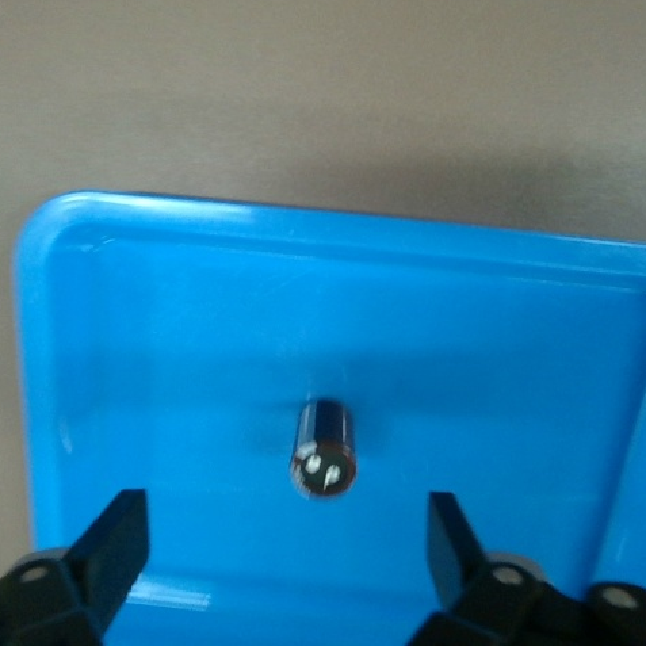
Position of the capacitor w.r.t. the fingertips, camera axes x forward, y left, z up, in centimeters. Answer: 7.2, -1.2, 0.4
